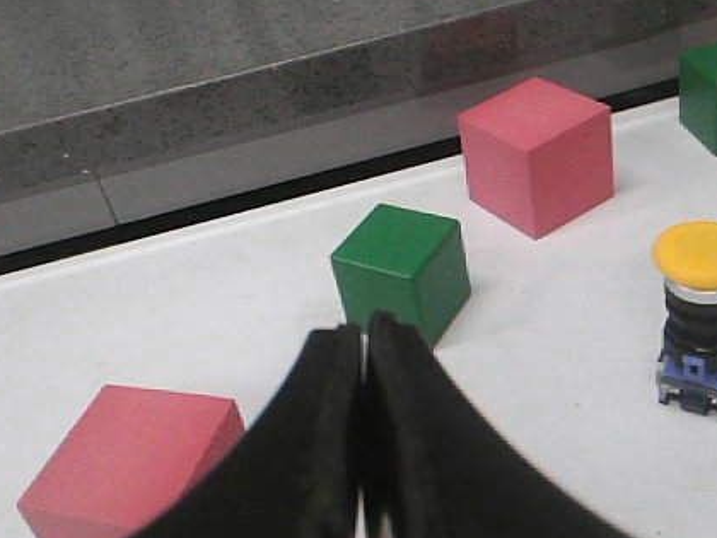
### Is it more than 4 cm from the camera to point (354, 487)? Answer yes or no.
yes

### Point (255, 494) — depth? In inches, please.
2.9 in

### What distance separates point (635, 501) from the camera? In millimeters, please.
331 mm

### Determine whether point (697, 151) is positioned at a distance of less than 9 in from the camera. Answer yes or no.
no

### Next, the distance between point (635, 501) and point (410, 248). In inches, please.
5.6 in

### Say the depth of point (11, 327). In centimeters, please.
49.4 cm

